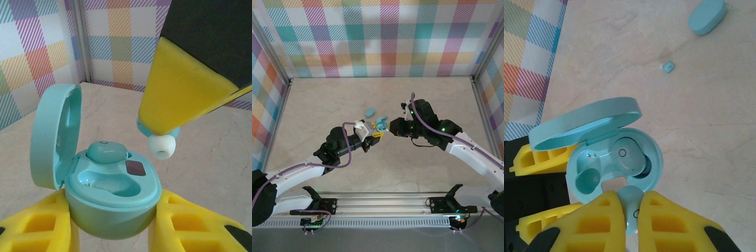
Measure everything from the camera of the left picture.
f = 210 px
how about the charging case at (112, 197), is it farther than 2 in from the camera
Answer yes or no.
yes
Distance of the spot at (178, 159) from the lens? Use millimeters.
428 mm
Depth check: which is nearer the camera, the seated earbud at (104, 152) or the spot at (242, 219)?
the seated earbud at (104, 152)
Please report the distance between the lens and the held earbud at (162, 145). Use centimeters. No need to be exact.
9 cm
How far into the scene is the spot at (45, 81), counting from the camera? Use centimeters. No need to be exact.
69 cm
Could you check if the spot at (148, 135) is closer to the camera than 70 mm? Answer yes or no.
no
